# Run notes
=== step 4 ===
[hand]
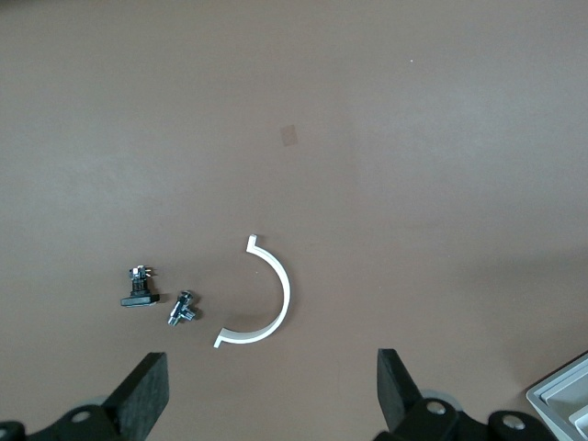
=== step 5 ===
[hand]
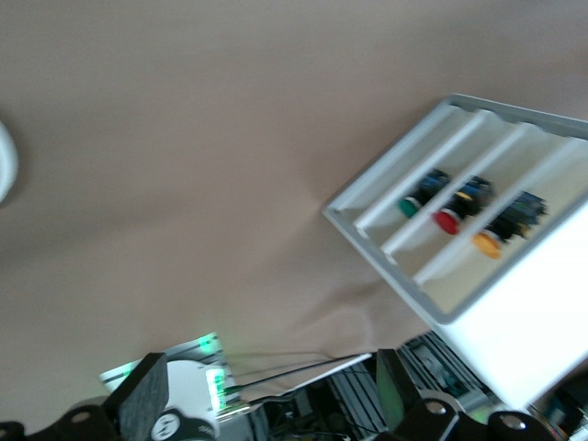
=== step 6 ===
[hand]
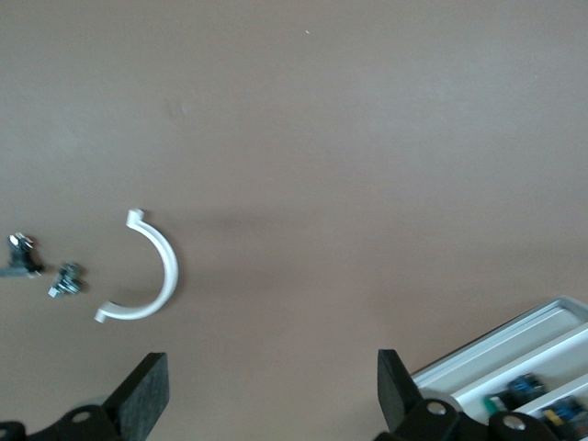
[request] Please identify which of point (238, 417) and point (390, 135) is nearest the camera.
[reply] Point (390, 135).
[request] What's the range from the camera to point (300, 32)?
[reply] 19.3 inches.
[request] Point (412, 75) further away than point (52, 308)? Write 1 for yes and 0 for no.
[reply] 0
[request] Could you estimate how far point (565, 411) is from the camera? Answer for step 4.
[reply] 20.6 inches.
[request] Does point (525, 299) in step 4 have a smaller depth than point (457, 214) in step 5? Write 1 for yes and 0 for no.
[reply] 0
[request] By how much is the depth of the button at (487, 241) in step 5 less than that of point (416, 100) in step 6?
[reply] 4.3 inches.
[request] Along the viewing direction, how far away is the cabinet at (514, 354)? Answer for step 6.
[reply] 20.5 inches.
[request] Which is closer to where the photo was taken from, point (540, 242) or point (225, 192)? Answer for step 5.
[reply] Point (540, 242).
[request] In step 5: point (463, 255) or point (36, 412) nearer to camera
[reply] Point (463, 255).
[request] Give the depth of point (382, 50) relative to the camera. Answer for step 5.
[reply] 19.4 inches.
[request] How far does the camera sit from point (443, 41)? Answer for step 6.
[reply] 19.1 inches.
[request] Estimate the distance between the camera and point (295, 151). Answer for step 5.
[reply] 20.5 inches.
